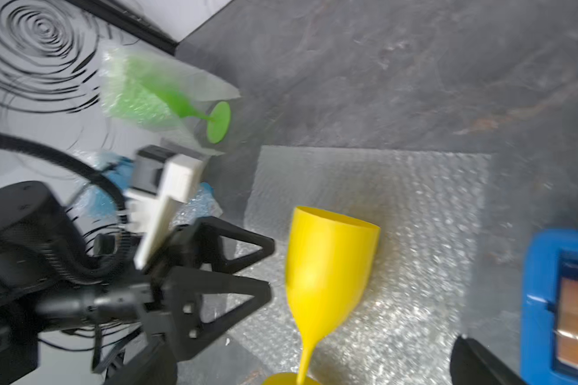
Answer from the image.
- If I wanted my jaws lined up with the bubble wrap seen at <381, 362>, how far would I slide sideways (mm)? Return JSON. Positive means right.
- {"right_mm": 61}
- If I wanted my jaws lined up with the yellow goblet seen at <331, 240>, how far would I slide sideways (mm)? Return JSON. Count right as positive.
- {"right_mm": 14}
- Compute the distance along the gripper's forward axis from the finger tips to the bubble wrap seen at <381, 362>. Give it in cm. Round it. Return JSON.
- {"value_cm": 11}
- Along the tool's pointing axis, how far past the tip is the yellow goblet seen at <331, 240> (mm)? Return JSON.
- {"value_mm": 142}
